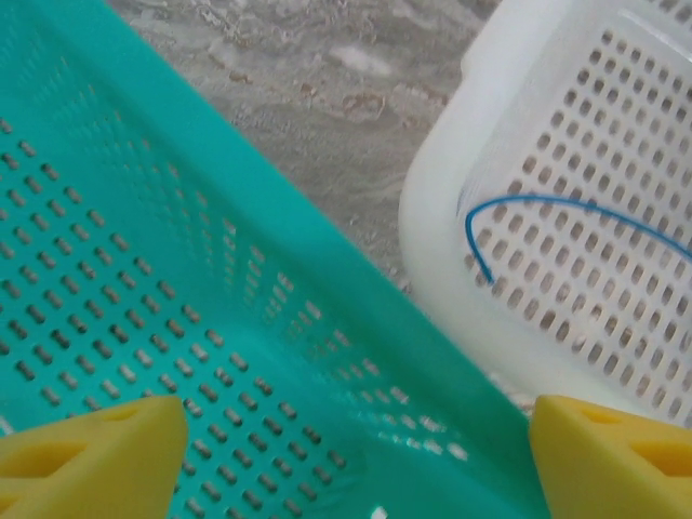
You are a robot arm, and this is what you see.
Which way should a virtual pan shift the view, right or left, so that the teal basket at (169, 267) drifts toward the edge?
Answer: Right.
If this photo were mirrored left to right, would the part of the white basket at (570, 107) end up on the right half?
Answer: No.
